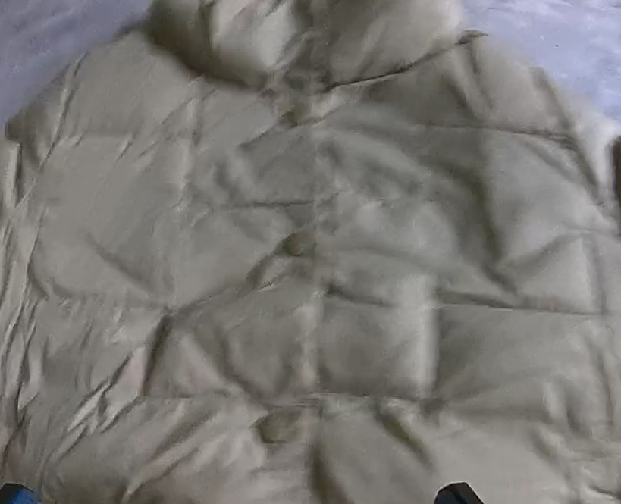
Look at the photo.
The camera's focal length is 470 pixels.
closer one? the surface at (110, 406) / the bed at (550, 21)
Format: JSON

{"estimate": "surface at (110, 406)"}

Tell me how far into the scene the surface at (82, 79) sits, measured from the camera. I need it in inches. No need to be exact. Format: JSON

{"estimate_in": 12}

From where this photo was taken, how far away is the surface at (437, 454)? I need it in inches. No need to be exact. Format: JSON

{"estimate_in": 7}

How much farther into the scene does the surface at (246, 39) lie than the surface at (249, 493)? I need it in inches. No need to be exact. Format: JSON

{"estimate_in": 5}

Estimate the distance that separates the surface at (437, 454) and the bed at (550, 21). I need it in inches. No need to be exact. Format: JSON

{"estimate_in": 16}

